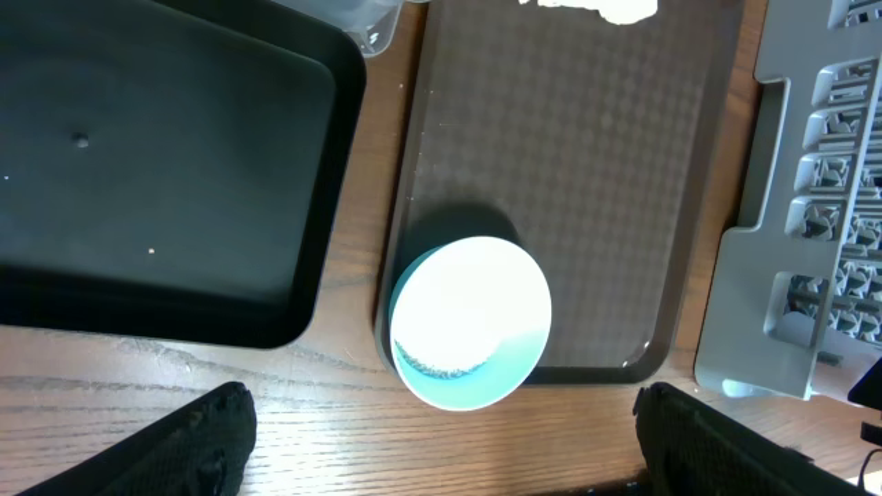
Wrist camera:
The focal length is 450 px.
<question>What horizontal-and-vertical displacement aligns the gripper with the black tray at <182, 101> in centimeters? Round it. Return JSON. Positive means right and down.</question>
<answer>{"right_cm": -15, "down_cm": -4}</answer>
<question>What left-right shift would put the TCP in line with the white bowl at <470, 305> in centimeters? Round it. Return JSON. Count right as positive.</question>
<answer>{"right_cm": 2}</answer>
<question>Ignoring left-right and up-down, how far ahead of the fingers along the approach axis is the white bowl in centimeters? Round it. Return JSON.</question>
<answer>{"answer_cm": 21}</answer>
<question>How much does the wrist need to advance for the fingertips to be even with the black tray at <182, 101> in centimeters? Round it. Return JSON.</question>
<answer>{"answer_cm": 19}</answer>
